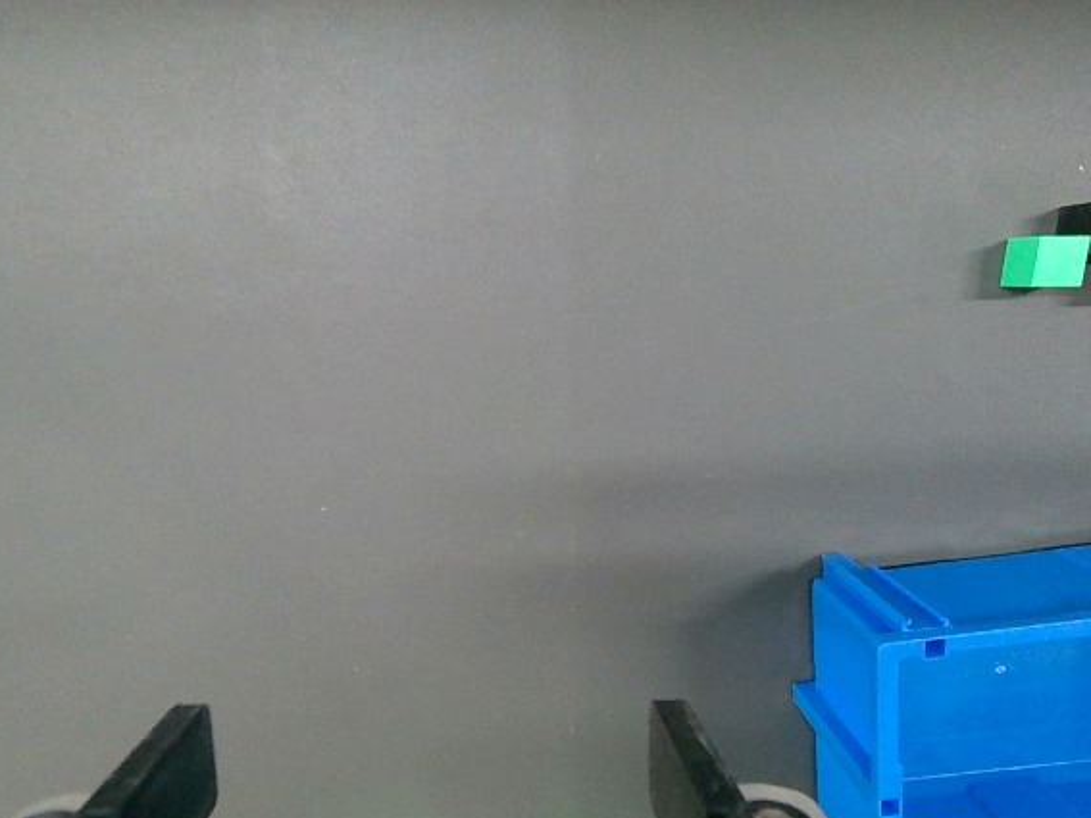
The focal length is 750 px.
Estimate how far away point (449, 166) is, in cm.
53.8
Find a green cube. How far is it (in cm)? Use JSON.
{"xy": [1049, 260], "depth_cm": 51.5}
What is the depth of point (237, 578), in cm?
61.9
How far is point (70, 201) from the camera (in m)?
0.548
